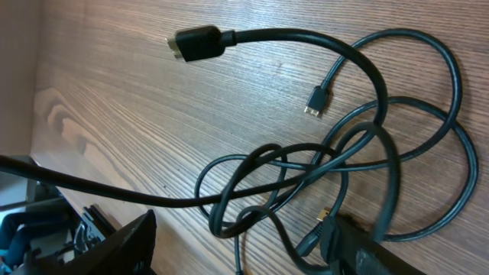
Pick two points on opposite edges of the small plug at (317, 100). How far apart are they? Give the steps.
Physical span ≈ 2.7 cm
Edge pixels: (312, 115), (322, 88)
Apparent span = √((322 − 312)² + (115 − 88)²) = 29 px
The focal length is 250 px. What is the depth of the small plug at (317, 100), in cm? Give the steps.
Distance = focal length × physical span ÷ apparent span = 250 × 2.7 ÷ 29 = 23.3 cm
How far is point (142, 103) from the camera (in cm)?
39.9
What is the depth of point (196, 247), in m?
0.343
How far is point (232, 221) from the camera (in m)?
0.304
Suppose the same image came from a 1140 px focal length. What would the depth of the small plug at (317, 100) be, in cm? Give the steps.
Distance = focal length × physical span ÷ apparent span = 1140 × 2.7 ÷ 29 = 106.1 cm
